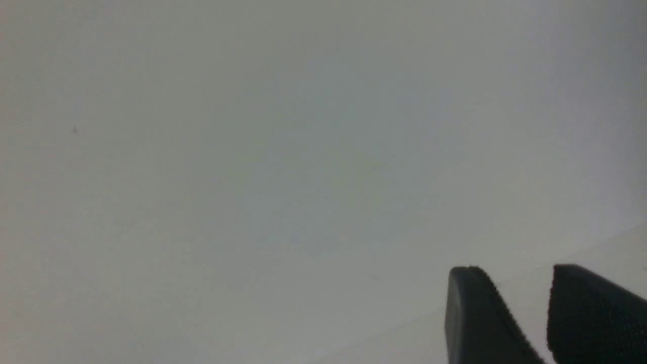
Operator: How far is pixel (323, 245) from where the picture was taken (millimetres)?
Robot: 598 mm.
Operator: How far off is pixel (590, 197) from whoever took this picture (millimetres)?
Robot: 574 mm.
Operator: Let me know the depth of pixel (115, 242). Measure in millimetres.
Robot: 599 mm.
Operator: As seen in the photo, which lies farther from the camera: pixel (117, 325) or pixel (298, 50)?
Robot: Pixel (117, 325).
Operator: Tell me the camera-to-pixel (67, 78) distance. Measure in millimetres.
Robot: 540 mm.
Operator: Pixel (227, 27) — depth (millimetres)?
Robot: 522 mm.
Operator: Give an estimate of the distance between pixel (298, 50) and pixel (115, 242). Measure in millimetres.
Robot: 342 mm.
